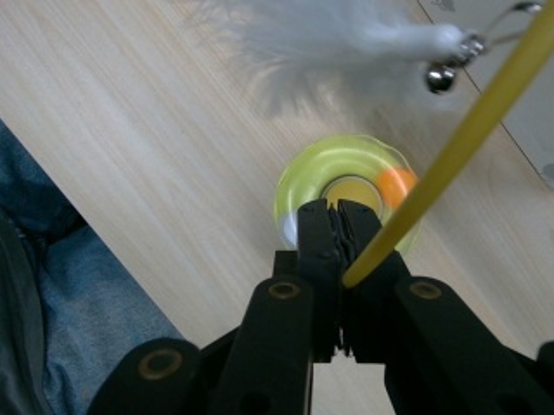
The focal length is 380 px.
Find the depth of the white feather at (322, 40).
Answer: Approx. 0.256 m
How far is the spot at pixel (464, 178) from where the picture was taken?
Answer: Approx. 0.258 m
Estimate how far from the lens the spot at pixel (175, 61) is.
Answer: Approx. 0.264 m
quick q: the spot at pixel (212, 192) under 0.1 m from the cam?
Answer: Nope
Give me the depth of the spot at pixel (468, 90).
Answer: Approx. 0.252 m
If I'm looking through this camera, how far away is the spot at pixel (248, 101)?
Answer: Approx. 0.263 m
I'd like the distance from the camera to the spot at pixel (449, 203).
Answer: Approx. 0.259 m
